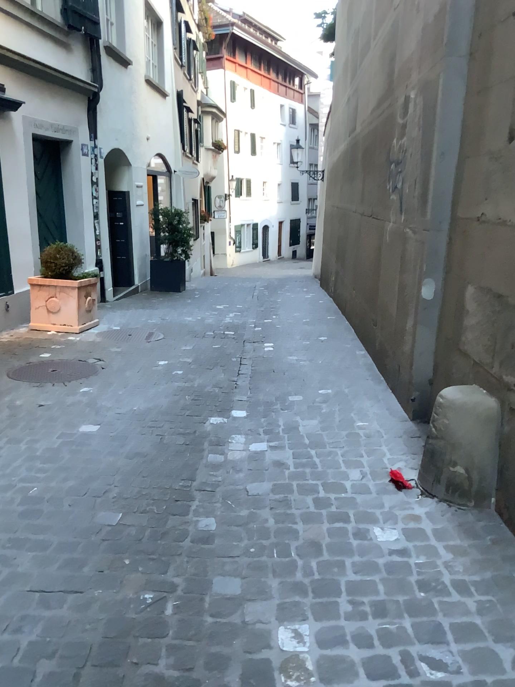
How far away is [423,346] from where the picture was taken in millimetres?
3361

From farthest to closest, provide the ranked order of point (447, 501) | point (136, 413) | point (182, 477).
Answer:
1. point (136, 413)
2. point (182, 477)
3. point (447, 501)

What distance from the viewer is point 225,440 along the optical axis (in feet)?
10.5

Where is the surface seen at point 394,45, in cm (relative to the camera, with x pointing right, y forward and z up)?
(104, 430, 219)

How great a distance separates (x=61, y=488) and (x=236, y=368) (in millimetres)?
2351

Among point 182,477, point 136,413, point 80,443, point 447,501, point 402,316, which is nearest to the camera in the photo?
point 447,501

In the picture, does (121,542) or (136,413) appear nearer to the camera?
(121,542)

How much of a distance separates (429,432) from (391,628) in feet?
3.56

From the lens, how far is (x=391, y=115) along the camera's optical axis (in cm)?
432

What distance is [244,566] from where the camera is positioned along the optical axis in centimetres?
204

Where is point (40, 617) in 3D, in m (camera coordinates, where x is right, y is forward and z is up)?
(-0.66, 1.75, -0.86)

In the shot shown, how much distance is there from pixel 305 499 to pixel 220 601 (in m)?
0.77

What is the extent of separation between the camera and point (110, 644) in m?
1.65

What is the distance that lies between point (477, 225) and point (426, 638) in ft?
6.17

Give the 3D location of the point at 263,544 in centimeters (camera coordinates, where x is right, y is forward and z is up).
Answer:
(2, 218, -80)

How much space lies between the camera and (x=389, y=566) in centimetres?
203

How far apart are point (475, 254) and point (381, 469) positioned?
1.15 m

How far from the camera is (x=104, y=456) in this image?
9.57 ft

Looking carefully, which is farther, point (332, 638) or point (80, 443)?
point (80, 443)

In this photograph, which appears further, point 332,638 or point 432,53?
point 432,53

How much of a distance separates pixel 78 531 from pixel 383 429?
1.84 m

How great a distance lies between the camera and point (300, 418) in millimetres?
3549

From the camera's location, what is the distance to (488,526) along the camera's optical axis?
7.56ft
